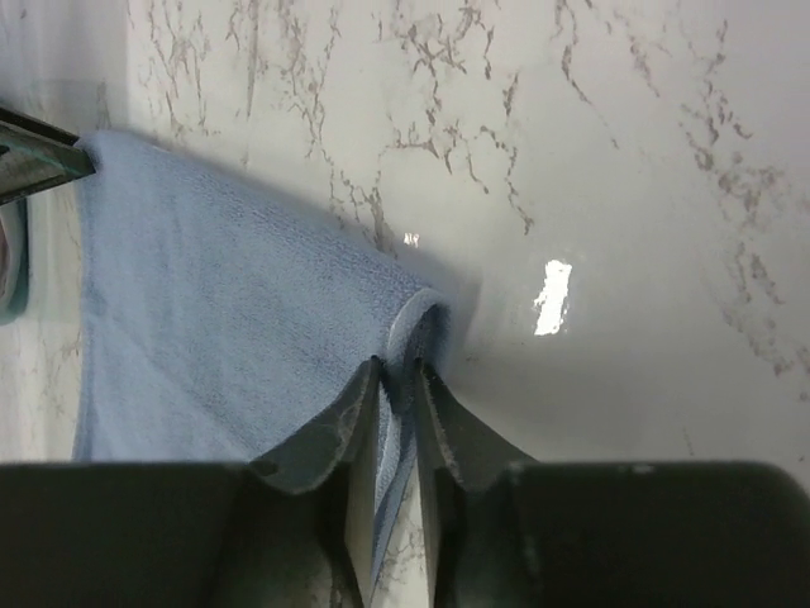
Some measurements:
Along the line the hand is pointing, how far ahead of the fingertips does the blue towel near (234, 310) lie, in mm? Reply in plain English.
52 mm forward.
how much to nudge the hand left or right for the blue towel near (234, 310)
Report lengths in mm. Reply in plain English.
Maybe 68 mm to the left.
